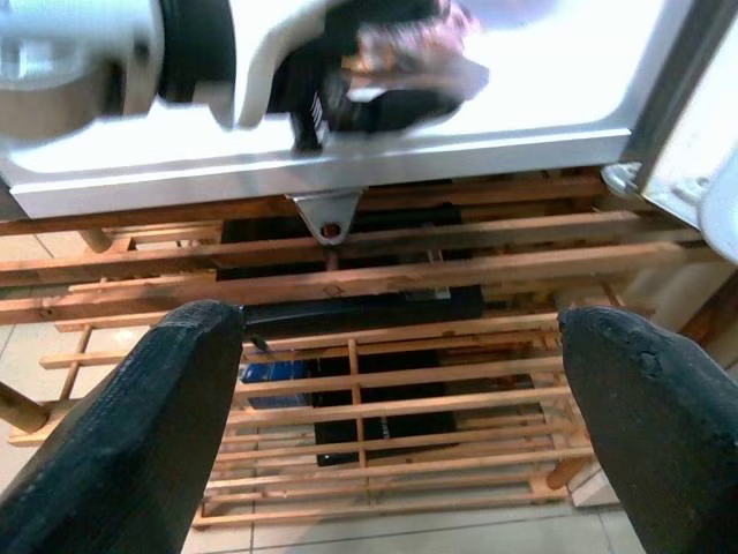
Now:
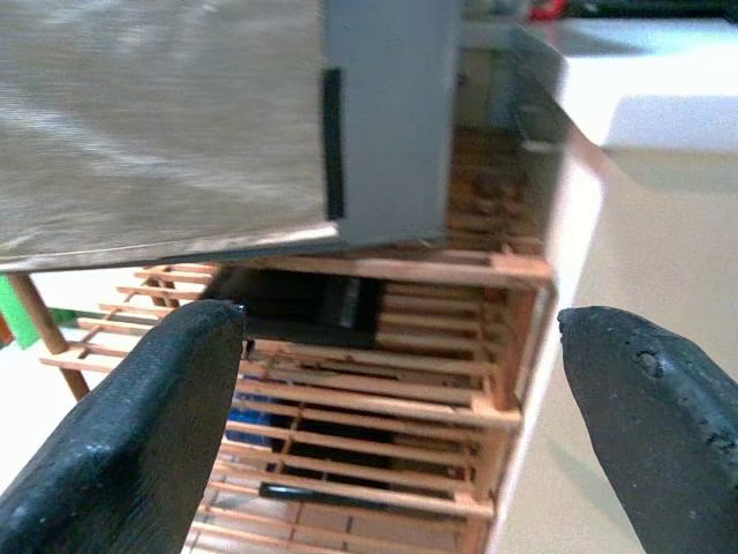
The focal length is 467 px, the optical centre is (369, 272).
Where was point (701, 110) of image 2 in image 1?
out of view
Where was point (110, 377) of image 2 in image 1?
on the gripper
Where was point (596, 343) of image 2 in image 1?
on the gripper
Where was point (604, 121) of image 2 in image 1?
out of view
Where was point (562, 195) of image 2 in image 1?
out of view
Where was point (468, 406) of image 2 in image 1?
hidden
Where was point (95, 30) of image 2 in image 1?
out of view
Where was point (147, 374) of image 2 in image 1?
on the gripper
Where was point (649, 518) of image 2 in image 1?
on the gripper
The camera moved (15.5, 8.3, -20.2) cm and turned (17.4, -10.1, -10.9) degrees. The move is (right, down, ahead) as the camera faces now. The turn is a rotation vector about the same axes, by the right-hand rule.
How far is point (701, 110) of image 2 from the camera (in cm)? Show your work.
Match in image 1: out of view, so can't triangulate
Estimated depth ~ 26.7 cm
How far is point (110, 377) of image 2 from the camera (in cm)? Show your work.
Match in image 1: it moves with the camera, so can't triangulate
Estimated depth ~ 6.7 cm
